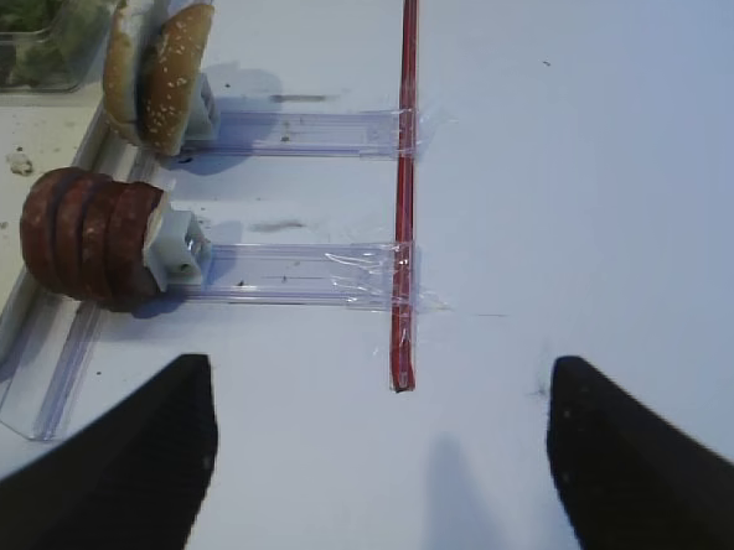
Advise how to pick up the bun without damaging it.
Grip it gently from both sides so that it doesn't get squashed.
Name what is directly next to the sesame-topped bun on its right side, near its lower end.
A small white block
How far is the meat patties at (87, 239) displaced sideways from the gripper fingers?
With respect to the gripper tips, the lateral displacement of the meat patties at (87, 239) is 5.1 in to the left.
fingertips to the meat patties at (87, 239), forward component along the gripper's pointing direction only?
The axial distance from the jaws to the meat patties at (87, 239) is 5.9 in.
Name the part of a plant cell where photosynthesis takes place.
The chloroplast
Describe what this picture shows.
Dark gripper fingers reach over a white surface with burger buns, a row of brown patties, clear plastic strips held by tape, a long red strip and part of a clear container of greens.
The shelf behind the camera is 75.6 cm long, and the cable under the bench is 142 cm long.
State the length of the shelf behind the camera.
The shelf behind the camera is 75.6 cm long.
